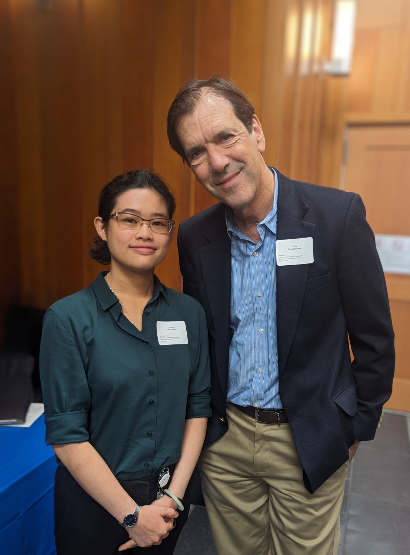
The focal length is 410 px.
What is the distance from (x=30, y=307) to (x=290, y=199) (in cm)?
239

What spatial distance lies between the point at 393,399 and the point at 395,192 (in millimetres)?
2020

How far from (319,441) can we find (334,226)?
64 centimetres

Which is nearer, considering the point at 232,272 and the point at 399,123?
the point at 232,272

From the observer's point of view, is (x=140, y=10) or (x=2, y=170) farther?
(x=2, y=170)

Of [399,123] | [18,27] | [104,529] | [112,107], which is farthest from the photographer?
[399,123]

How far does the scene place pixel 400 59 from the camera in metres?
3.66

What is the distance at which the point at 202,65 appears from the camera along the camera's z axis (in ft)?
6.73

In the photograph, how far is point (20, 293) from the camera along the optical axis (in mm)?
3133

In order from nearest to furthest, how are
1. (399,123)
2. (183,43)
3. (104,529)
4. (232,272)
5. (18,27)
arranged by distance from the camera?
1. (104,529)
2. (232,272)
3. (183,43)
4. (18,27)
5. (399,123)

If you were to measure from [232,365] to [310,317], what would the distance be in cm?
30

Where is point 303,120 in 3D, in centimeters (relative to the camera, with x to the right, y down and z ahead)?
(68, -109, 285)

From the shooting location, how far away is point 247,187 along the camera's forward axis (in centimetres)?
117

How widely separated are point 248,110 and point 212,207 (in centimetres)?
35

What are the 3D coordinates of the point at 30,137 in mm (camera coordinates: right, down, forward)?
(-1227, -988, 2902)

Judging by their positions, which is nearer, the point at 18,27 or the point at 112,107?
the point at 112,107

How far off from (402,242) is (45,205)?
10.3ft

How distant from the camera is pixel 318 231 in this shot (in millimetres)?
1216

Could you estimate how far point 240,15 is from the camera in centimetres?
204

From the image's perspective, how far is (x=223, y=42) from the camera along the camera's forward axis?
80.7 inches

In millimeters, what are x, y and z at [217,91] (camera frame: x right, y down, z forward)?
(35, -531, 1174)

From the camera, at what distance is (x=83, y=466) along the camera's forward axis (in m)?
1.02

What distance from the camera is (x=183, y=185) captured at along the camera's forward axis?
151 cm
